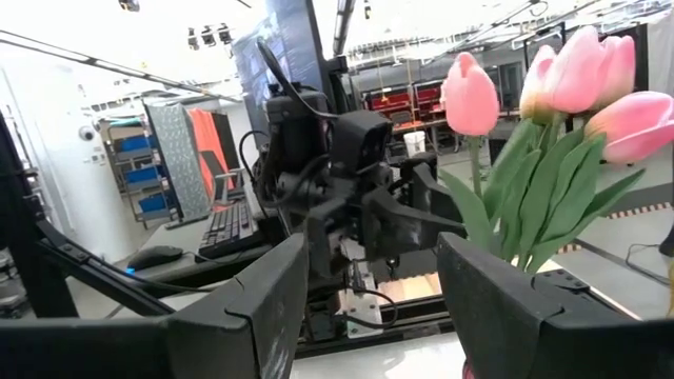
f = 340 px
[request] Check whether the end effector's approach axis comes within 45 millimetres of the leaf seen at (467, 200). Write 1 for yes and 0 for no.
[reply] 0
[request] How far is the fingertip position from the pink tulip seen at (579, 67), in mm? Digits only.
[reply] 196
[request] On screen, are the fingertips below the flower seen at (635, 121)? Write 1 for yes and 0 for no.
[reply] 1
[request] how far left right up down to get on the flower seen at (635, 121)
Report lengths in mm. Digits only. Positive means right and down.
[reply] [160, -25]
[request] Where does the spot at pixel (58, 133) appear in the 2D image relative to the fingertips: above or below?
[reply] above
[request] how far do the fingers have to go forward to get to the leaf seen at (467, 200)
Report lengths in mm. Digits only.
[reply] 117
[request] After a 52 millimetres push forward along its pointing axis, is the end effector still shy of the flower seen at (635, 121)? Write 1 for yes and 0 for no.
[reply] 1
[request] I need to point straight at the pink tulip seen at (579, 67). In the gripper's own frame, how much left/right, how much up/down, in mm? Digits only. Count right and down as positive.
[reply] [138, -54]
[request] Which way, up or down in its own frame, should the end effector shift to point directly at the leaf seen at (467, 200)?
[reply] down
